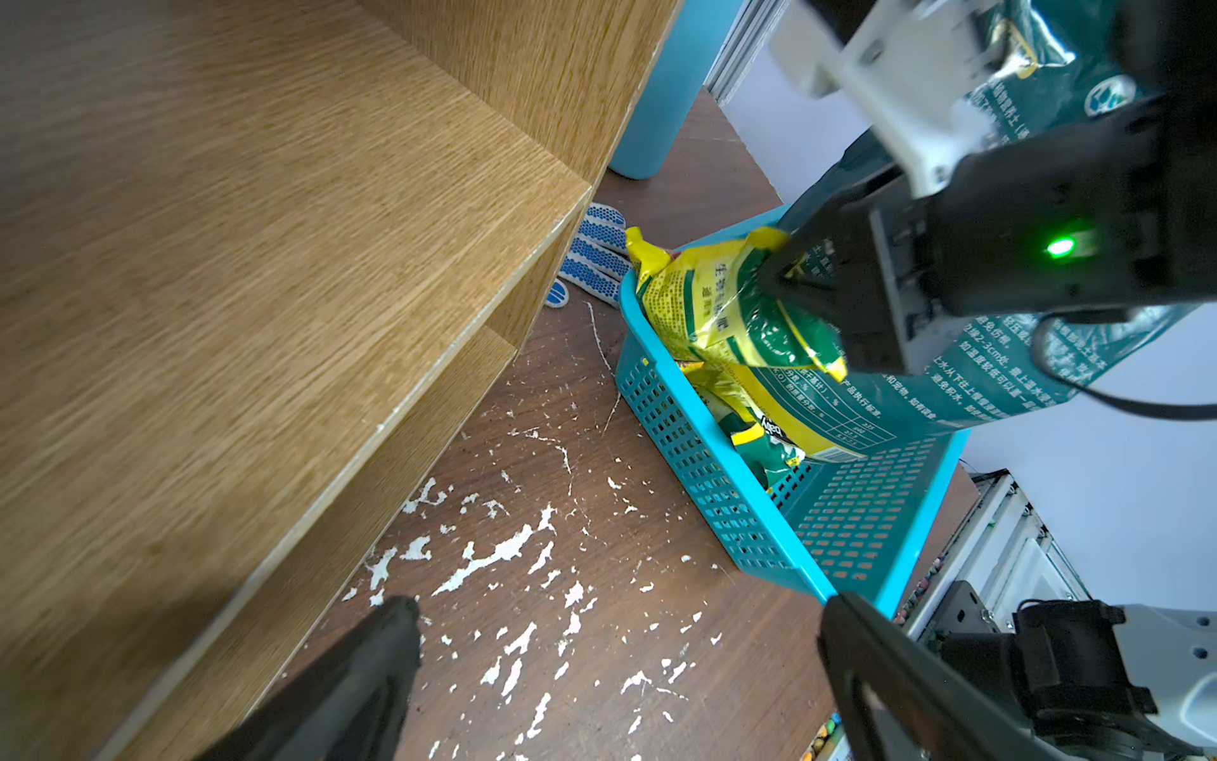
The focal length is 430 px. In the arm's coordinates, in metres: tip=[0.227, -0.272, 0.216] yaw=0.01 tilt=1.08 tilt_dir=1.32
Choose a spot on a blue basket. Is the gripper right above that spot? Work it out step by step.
Blue basket: at (838, 529)
Going straight down, the gripper lands at: (463, 642)
Gap right in the picture ≈ 0.274 m
Gap up in the picture ≈ 0.073 m
Picture right, in the arm's axes = (cos(yaw), sin(yaw)) = (cos(0.01), sin(0.01)) = (1.000, 0.010)
Picture up, in the arm's axes = (-sin(yaw), cos(yaw)) = (-0.010, 1.000)
Move = gap right × picture right + gap up × picture up = 0.274 × (1.000, 0.010) + 0.073 × (-0.010, 1.000) = (0.273, 0.076) m
Goal = tip + move = (0.227, -0.272) + (0.273, 0.076) = (0.500, -0.196) m
Length of the move = √(0.273² + 0.076²) = 0.283 m
Lined up (within 0.02 m)? 0.283 ≥ 0.02, so no
